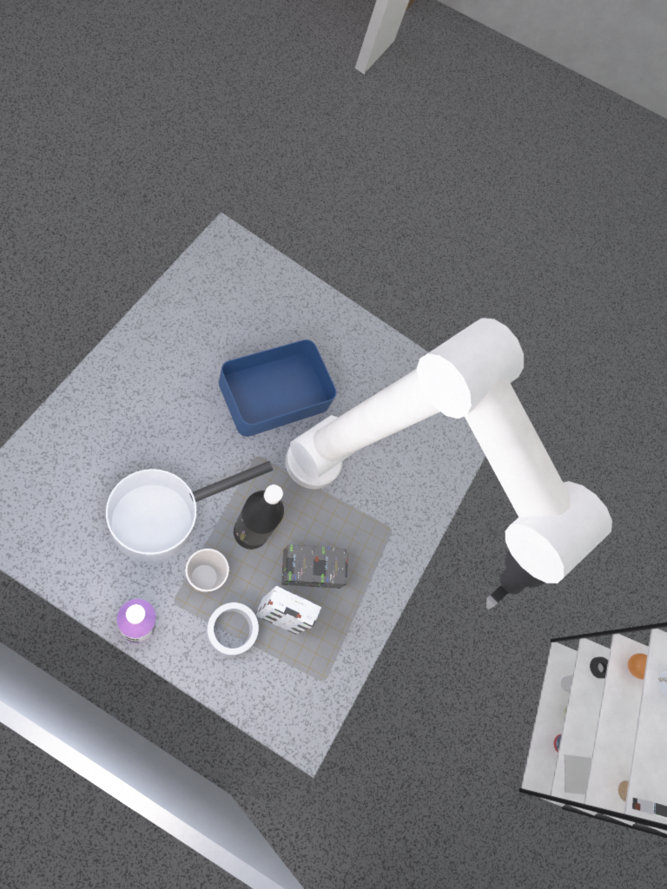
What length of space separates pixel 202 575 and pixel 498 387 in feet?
2.559

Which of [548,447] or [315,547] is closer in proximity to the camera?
[315,547]

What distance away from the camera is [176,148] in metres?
2.788

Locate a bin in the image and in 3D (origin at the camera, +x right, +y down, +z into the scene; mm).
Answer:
[276,387], at (-132, -132, 1567)

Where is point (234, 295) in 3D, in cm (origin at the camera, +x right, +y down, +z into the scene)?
(-23.8, -35.9, 162.7)

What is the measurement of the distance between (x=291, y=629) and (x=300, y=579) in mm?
102

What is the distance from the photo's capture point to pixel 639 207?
335.0 centimetres

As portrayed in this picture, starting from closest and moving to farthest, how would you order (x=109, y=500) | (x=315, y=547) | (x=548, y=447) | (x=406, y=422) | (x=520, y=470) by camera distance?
(x=520, y=470)
(x=406, y=422)
(x=109, y=500)
(x=315, y=547)
(x=548, y=447)

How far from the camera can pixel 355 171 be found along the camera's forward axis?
2982mm

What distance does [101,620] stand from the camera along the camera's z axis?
1.309 m

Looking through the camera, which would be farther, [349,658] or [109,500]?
[349,658]

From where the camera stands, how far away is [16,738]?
1.944 meters

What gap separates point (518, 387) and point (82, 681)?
1.951 metres

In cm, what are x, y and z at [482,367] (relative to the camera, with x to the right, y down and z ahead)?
(18.7, -9.7, 84.9)

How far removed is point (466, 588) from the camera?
8.002ft

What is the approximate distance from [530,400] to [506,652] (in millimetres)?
1020

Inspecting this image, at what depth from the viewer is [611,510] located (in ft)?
8.866

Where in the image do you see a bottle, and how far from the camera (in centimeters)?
[259,517], 123.4 centimeters

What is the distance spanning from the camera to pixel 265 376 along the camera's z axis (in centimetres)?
157.0
